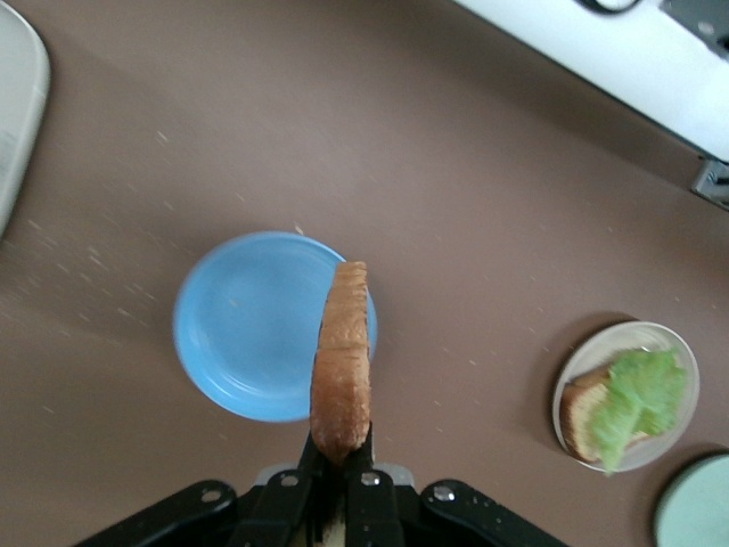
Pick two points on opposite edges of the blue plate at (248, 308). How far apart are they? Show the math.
True size ≈ 19.0 cm
Edges: (230, 410), (271, 232)
Apparent size = √((271 − 230)² + (410 − 232)²) = 183 px
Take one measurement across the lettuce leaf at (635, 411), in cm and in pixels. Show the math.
True size ≈ 15.8 cm
Edges: (612, 472), (660, 351)
Apparent size = √((660 − 612)² + (472 − 351)²) = 130 px
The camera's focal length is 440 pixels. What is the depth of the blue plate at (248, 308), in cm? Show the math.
Distance from the camera = focal length × true size ÷ apparent size = 440 × 19.0 ÷ 183 = 45.7 cm
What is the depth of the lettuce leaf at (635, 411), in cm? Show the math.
Distance from the camera = focal length × true size ÷ apparent size = 440 × 15.8 ÷ 130 = 53.5 cm
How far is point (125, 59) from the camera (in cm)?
39.7
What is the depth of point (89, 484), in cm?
47.1
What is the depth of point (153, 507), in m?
0.105
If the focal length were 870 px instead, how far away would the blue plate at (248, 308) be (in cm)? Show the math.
Distance from the camera = focal length × true size ÷ apparent size = 870 × 19.0 ÷ 183 = 90.3 cm
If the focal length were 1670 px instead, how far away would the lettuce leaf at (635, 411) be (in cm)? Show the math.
Distance from the camera = focal length × true size ÷ apparent size = 1670 × 15.8 ÷ 130 = 203.0 cm
